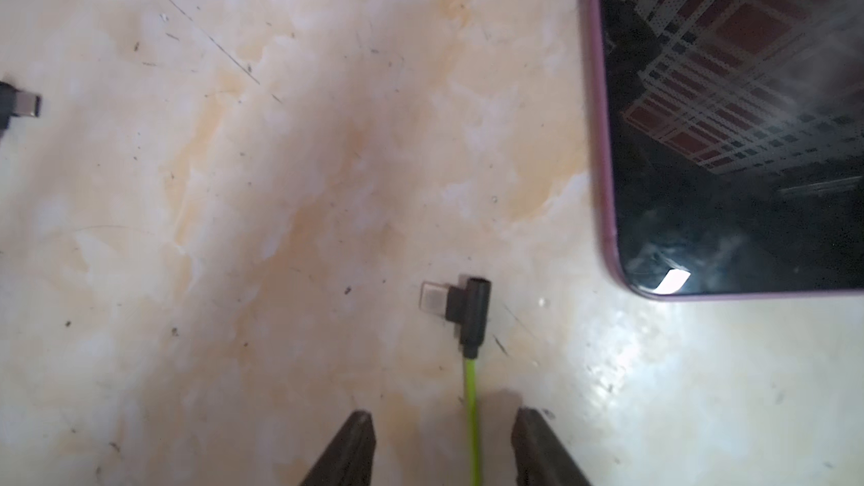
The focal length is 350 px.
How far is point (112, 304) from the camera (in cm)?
12.4
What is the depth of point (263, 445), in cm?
11.1
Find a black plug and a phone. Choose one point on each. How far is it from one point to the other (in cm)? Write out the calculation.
Black plug: at (458, 304), depth ~ 10.1 cm
Phone: at (755, 95), depth ~ 8.9 cm
Gap in the image plane ~ 9.2 cm
Depth gap = 10.1 - 8.9 = 1.2 cm
Total distance = sqrt(gap in the image plane**2 + depth gap**2) = sqrt(9.2**2 + 1.2**2) = 9.3 cm
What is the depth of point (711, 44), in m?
0.091
